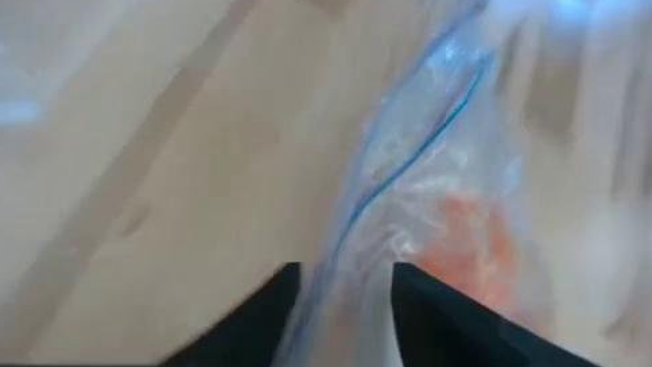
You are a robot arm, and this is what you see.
Operator: Is the camera more than 3.1 cm away from the surface at [251, 340]?
Robot: Yes.
Operator: Let me check the distance from the surface at [392, 217] to the surface at [538, 126].
Robot: 14.5 cm.
Operator: How far off is the surface at [392, 217] from whoever took this picture?
Robot: 21.8 cm.
Operator: i need the depth for the surface at [538, 126]
Robot: 29.9 cm.
Operator: Which sits closer to the camera, the surface at [235, 18] or the surface at [446, 306], in this frame?
Robot: The surface at [446, 306].
